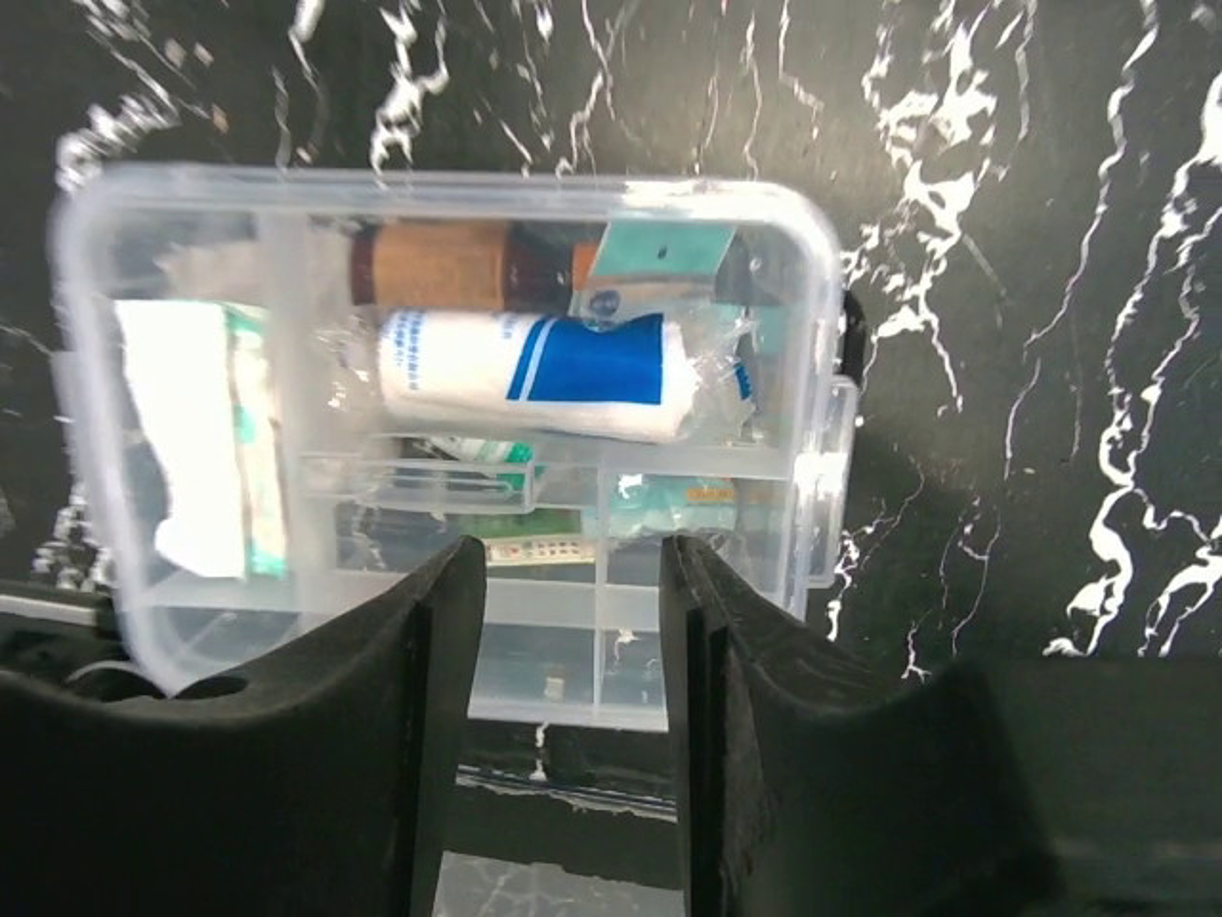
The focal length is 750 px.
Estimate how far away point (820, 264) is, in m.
0.191
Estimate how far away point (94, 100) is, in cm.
30.7
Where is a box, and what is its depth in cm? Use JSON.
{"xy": [367, 495], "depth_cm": 21.4}
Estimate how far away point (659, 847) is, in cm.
40.4
